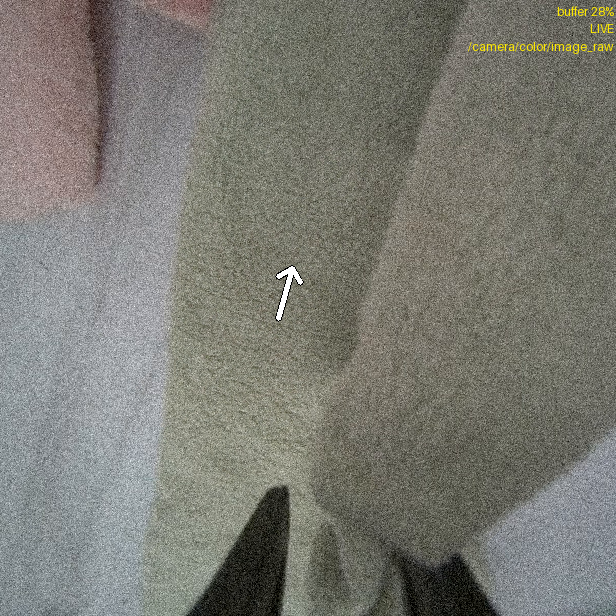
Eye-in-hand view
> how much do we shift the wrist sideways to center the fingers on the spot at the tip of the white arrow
1.8 cm to the left
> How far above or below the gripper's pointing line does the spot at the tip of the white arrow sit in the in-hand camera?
5.1 cm up
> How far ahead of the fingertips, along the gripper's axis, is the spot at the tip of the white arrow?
Roughly 3.7 cm
